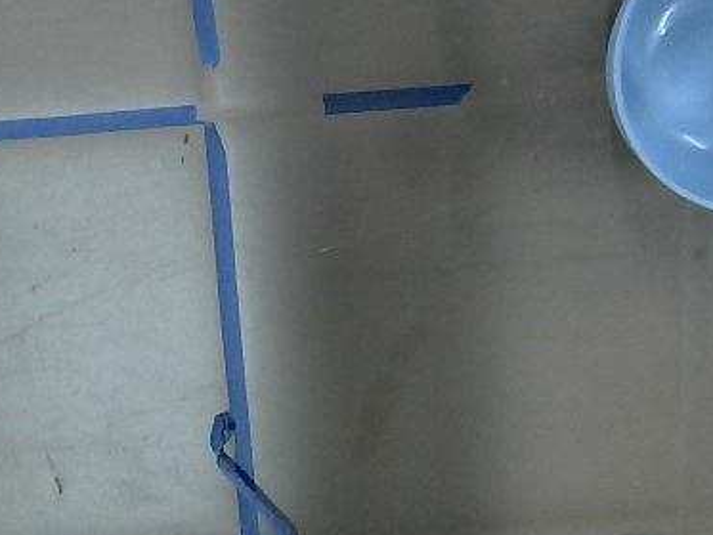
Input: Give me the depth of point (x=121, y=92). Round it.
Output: The depth is 43 cm.
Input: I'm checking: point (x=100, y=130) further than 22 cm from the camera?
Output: yep
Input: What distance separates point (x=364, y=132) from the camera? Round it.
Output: Estimated at 45 cm.
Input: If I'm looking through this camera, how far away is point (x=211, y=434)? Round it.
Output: Depth: 48 cm.
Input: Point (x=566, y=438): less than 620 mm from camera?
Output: yep
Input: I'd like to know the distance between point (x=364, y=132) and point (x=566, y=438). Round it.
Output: approx 20 cm
